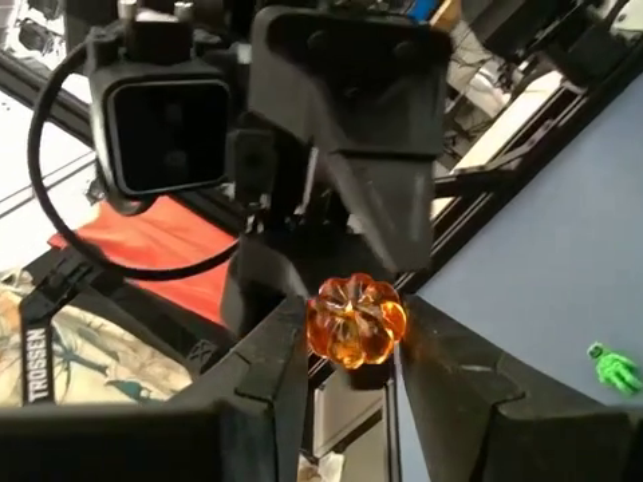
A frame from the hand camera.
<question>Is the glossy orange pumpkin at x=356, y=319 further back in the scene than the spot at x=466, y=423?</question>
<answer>yes</answer>
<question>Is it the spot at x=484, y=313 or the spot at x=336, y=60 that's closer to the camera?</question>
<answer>the spot at x=336, y=60</answer>
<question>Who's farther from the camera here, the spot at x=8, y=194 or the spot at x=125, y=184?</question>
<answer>the spot at x=8, y=194</answer>
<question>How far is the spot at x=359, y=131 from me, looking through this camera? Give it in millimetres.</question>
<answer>117mm</answer>
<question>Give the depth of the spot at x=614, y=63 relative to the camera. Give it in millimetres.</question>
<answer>409mm</answer>
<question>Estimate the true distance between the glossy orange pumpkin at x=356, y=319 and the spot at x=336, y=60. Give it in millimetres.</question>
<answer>74mm</answer>
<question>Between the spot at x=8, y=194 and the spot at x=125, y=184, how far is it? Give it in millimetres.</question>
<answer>3367mm</answer>
